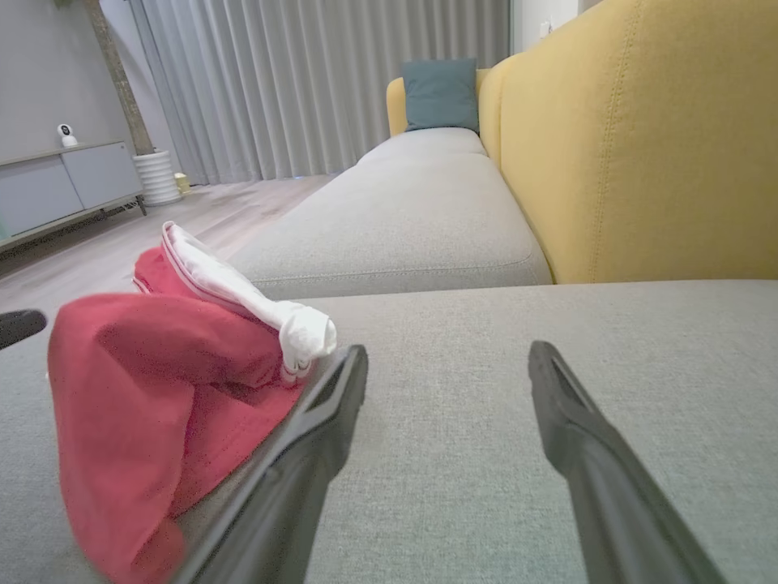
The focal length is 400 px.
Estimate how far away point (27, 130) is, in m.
2.218
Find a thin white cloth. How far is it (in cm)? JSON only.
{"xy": [212, 278], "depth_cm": 25.7}
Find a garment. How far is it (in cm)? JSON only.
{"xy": [177, 390], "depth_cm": 21.0}
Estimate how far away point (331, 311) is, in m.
0.391
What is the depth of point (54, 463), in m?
0.237
